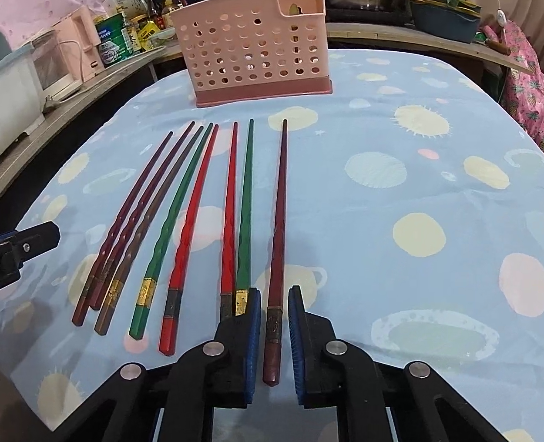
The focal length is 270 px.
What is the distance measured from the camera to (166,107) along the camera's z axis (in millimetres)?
374

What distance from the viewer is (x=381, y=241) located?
0.15 m

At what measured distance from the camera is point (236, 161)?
23.2 cm

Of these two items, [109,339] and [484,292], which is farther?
[109,339]

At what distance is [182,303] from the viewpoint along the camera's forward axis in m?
0.15

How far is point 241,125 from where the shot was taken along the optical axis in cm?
27.8

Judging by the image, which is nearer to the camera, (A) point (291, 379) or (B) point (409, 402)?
(B) point (409, 402)

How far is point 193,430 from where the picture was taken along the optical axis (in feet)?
0.15

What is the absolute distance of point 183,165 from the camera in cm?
24.5

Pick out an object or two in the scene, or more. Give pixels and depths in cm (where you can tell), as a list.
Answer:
- pink cloth [535, 80]
- blue patterned tablecloth [425, 199]: 16.9 cm
- pink perforated utensil holder [252, 51]: 27.3 cm

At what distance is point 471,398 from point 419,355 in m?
0.04

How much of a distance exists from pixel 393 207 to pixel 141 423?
0.18 metres

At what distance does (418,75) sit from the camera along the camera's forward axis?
341mm

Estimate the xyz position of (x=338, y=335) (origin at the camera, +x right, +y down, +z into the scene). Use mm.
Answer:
(33, 56, 121)

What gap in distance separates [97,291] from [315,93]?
31.0 cm

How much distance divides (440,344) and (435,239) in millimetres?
68

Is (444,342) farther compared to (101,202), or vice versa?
(101,202)

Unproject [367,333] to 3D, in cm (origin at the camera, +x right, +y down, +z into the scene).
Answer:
(4.7, 5.5, 11.8)
